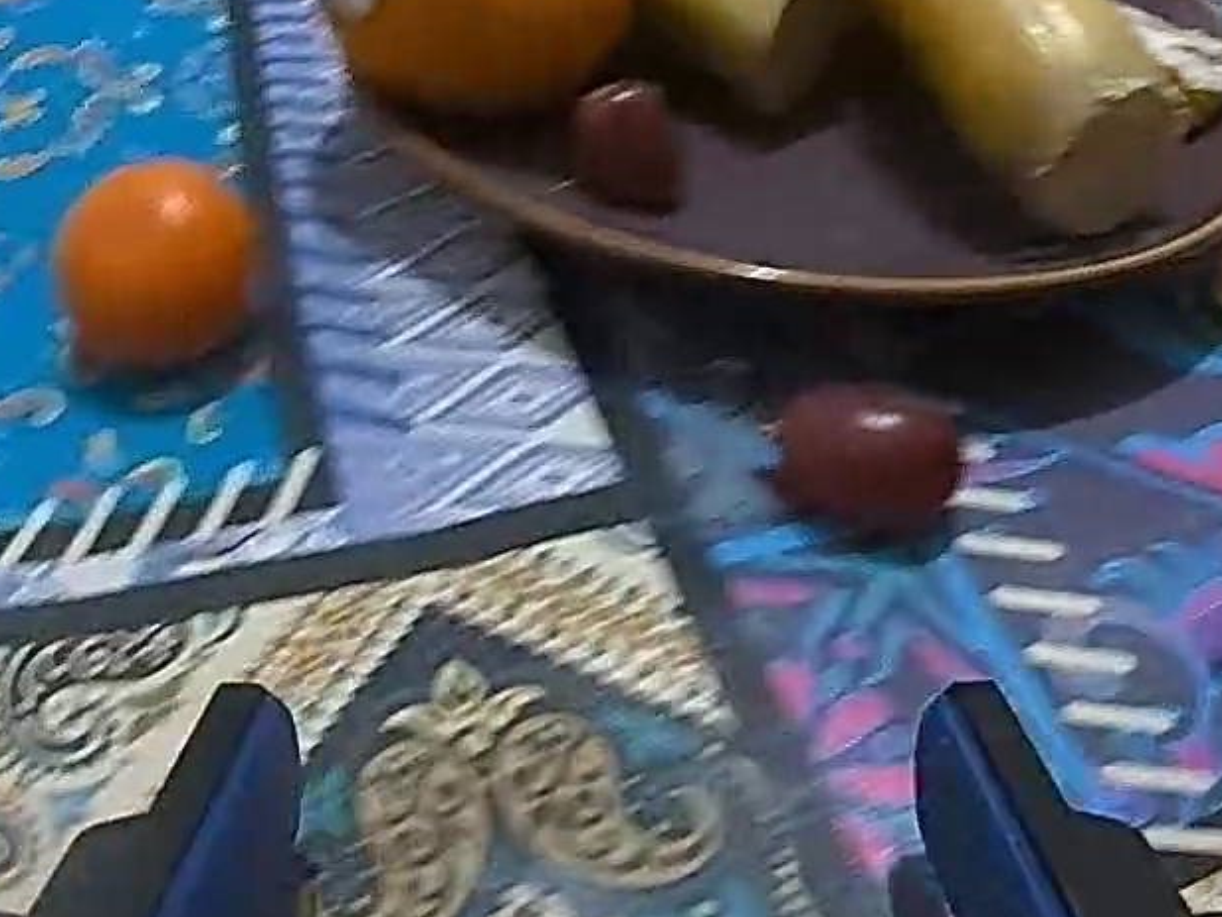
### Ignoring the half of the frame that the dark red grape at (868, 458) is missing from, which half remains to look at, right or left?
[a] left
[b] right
[b]

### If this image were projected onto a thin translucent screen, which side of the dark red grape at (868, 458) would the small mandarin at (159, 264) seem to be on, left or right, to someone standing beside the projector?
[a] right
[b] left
[b]

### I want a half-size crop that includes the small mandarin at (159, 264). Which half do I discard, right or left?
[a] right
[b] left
[a]

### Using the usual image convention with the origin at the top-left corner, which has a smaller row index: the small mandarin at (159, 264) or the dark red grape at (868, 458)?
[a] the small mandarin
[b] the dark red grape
[a]

